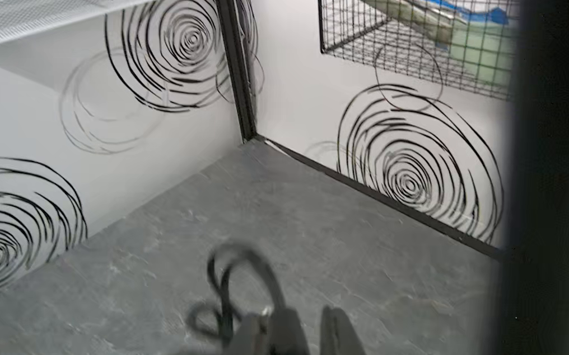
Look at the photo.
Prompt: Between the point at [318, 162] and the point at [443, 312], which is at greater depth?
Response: the point at [318, 162]

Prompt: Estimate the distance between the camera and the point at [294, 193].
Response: 728 mm

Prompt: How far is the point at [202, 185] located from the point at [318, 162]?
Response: 252 mm

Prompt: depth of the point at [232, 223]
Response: 686 mm

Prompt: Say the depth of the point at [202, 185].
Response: 782 mm

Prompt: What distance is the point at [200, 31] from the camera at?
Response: 783 mm

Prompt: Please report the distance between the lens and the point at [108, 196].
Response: 780 mm

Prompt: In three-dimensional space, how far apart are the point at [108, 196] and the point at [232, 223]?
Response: 282 mm

